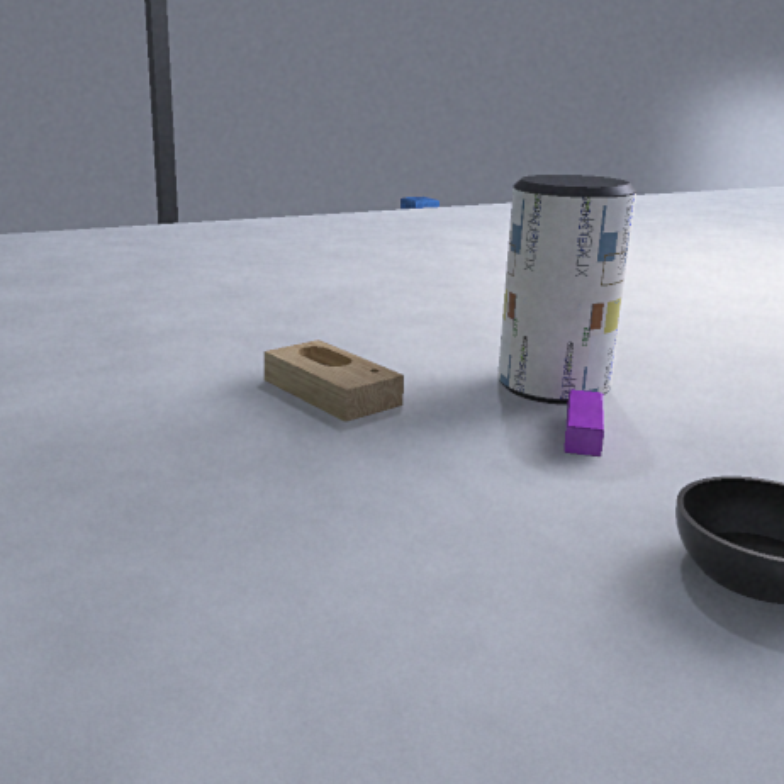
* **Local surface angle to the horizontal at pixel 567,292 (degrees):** 90
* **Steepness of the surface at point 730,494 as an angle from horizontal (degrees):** 78
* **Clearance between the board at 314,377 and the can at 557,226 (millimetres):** 65
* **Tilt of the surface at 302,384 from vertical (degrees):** 0
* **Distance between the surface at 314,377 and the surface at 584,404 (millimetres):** 145
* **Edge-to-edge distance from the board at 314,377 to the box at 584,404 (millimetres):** 89
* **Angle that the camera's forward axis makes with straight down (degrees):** 69
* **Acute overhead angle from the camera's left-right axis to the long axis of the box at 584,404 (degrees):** 78
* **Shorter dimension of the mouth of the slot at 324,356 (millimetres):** 21
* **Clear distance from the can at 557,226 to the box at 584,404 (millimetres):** 10
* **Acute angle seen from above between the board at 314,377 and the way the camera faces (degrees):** 41
